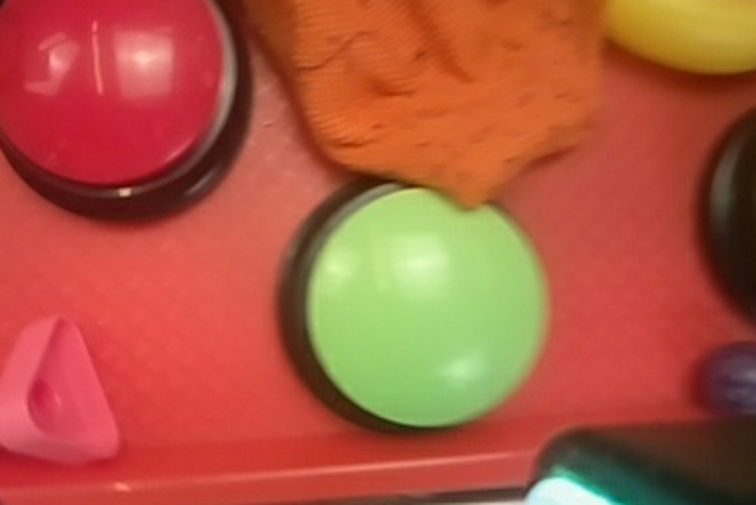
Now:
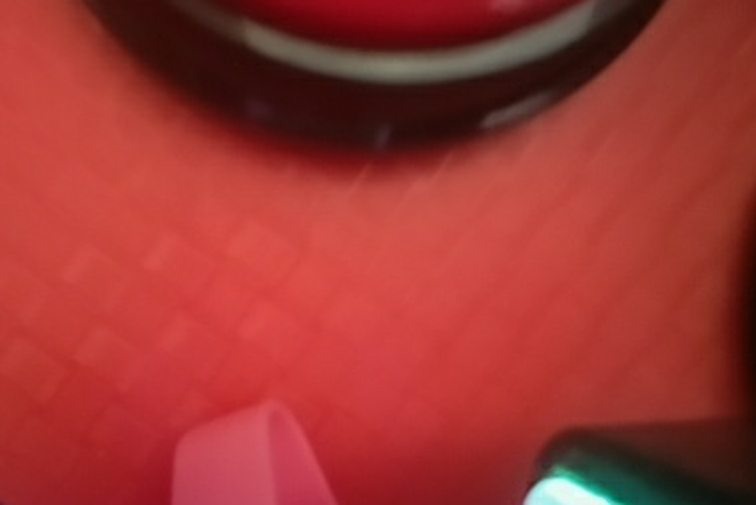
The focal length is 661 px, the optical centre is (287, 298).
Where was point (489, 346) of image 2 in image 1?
[163, 303]
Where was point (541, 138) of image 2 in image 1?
[189, 219]
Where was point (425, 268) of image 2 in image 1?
[138, 269]
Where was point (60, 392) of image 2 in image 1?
out of view
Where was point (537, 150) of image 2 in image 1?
[187, 224]
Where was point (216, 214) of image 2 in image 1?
[55, 241]
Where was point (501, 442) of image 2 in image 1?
[167, 344]
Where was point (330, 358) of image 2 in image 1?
[96, 303]
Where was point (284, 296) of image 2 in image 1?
[80, 276]
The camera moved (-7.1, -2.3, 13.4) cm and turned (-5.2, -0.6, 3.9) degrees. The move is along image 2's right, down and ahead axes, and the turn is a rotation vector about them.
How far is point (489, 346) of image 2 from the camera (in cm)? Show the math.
Match in image 1: (163, 303)
Lens distortion: small
With the camera's turn undone = (163, 303) rotated by (5.2, 0.6, -3.9) degrees = (168, 251)
Shift in x = 168 - 489 = -321 px
Pixels from centre = 168 - 287 = -119 px
Depth = (focal length * move right - pixels from centre * move ahead) / shift = (661 * (-7.1) - (-119) * 13.4) / (-321) = (-4693.1 - (-1594.6)) / (-321) = -3098.5 / (-321) = 9.7 cm
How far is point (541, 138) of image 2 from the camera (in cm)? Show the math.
Match in image 1: (189, 219)
Lens distortion: small
With the camera's turn undone = (189, 219) rotated by (5.2, 0.6, -3.9) degrees = (187, 164)
Shift in x = 187 - 541 = -354 px
Pixels from centre = 187 - 287 = -100 px
Depth = (focal length * move right - pixels from centre * move ahead) / shift = (661 * (-7.1) - (-100) * 13.4) / (-354) = (-4693.1 - (-1340)) / (-354) = -3353.1 / (-354) = 9.5 cm
